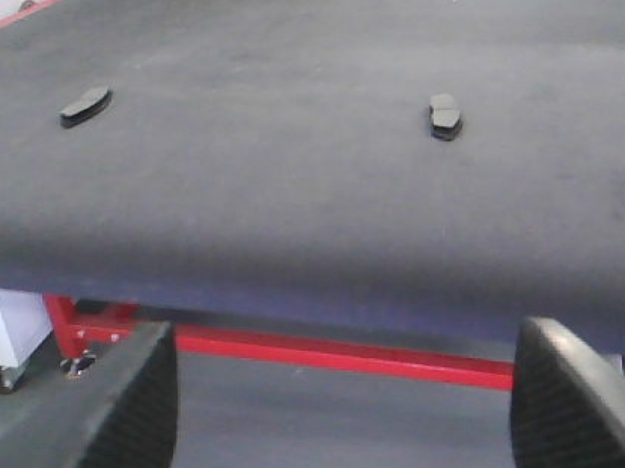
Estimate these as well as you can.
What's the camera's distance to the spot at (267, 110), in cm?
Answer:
93.7 cm
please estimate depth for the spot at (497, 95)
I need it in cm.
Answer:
92.5 cm
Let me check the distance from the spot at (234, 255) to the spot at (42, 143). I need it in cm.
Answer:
34.7 cm
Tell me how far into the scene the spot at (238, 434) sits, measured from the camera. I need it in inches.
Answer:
61.6 in
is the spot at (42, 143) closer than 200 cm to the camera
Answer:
Yes
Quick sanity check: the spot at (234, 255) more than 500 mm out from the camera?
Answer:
Yes
